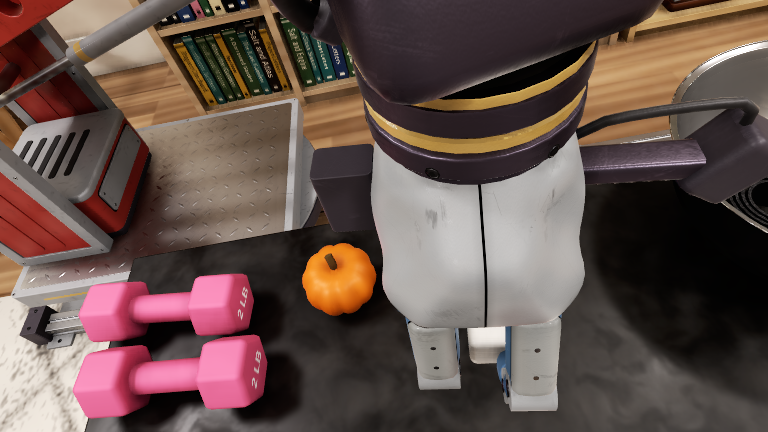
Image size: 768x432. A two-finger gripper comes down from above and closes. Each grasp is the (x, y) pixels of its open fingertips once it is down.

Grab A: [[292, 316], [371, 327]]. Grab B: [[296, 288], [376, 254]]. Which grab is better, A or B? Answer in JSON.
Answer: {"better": "B", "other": "slips"}

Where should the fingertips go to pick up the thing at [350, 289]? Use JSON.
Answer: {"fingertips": [[314, 313], [360, 242]]}

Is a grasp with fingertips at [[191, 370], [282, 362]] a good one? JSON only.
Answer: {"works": true}

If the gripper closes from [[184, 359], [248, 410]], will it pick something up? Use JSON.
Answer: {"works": false, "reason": "slips"}

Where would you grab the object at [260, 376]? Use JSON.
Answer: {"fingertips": [[194, 374], [278, 365]]}

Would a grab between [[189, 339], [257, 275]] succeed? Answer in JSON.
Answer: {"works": true}

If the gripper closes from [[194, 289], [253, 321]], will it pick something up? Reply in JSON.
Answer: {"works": false, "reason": "blocked"}

